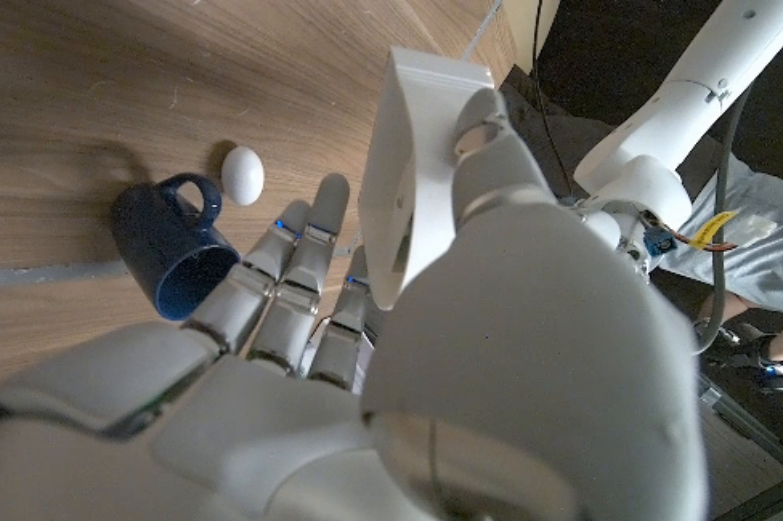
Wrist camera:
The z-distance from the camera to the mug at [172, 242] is 29.6 centimeters.
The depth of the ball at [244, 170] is 37.8 centimeters.
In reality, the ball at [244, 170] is 4.3 centimeters wide.
